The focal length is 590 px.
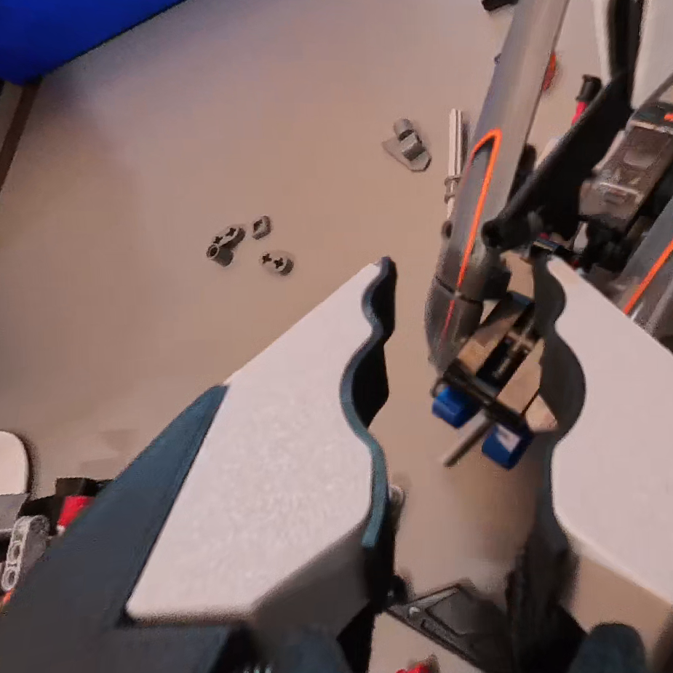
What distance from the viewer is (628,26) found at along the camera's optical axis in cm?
10.5

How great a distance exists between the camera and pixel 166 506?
0.263 feet

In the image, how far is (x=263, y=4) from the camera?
0.317 metres

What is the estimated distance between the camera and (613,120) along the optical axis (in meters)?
0.118

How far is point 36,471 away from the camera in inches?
11.73

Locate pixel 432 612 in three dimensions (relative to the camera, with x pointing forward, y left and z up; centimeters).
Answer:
(16.2, -2.9, -7.6)

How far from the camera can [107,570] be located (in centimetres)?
7.4

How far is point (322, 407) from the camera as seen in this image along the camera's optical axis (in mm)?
91

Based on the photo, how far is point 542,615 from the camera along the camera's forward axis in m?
0.144

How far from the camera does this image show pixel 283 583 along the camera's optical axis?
0.222 feet
